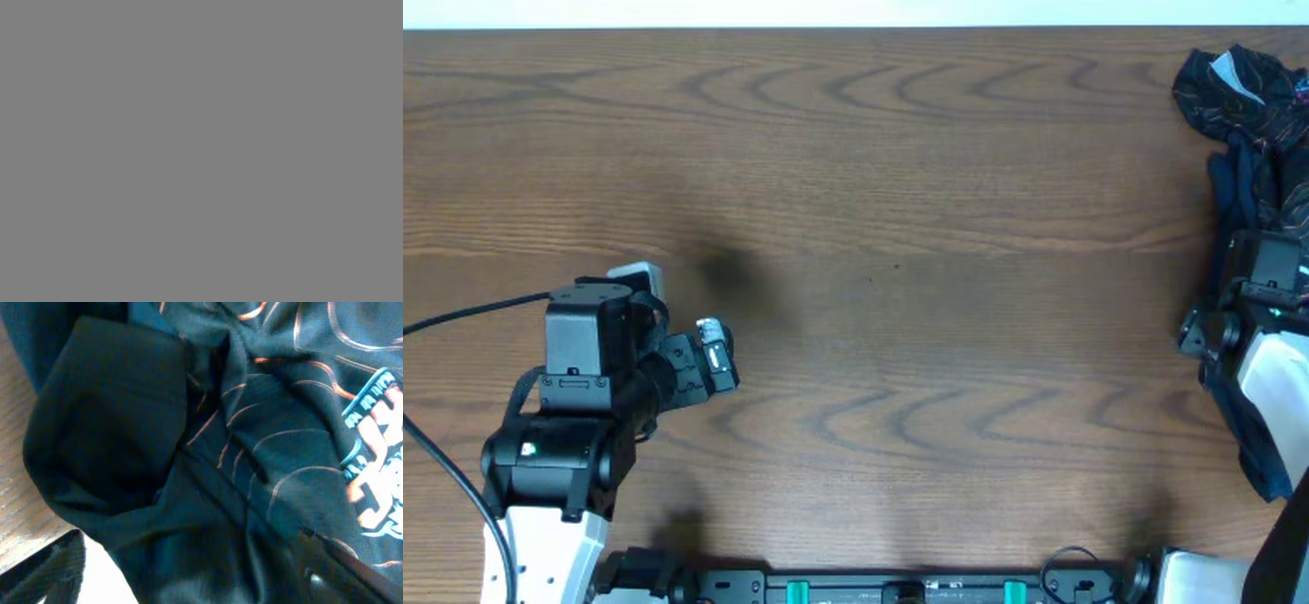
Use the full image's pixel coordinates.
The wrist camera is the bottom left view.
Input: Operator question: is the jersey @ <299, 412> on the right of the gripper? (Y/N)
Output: Y
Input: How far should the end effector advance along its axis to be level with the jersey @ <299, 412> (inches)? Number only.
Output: 1.3
